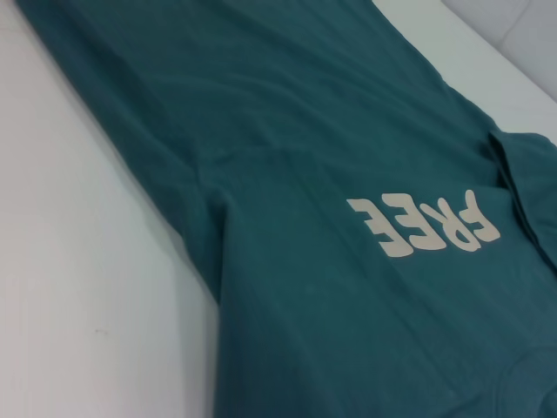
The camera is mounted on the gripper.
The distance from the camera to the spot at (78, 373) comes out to 20.2 centimetres.
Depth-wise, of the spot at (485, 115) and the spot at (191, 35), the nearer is the spot at (191, 35).
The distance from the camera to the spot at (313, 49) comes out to 54.2 centimetres.
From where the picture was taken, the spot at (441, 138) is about 51.4 centimetres away.
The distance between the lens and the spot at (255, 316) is 24.4 centimetres.
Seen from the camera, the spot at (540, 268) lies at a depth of 42.2 centimetres.
